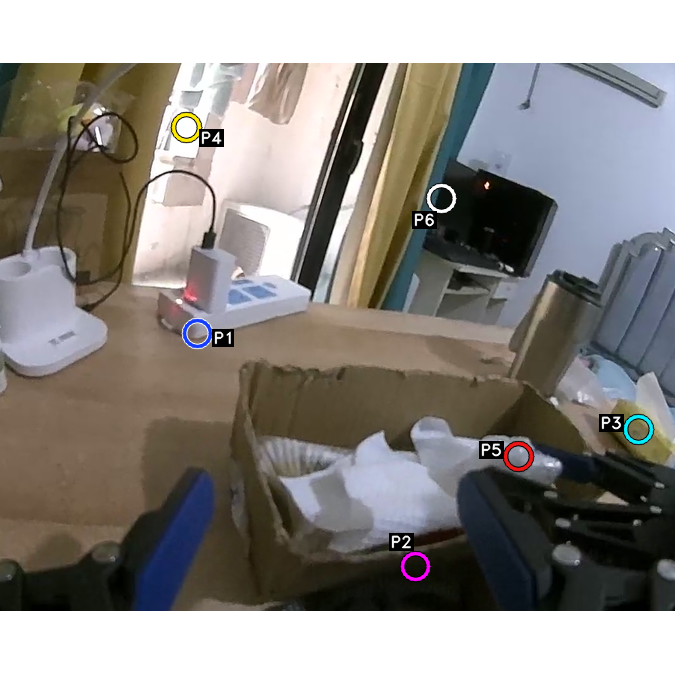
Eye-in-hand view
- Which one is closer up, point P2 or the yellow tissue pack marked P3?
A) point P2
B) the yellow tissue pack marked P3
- A
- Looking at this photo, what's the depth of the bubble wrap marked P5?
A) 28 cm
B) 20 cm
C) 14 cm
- B
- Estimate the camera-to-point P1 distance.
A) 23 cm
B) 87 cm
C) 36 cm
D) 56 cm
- C
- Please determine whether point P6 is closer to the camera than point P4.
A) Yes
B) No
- A
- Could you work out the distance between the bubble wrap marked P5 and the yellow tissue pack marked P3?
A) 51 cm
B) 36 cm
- B
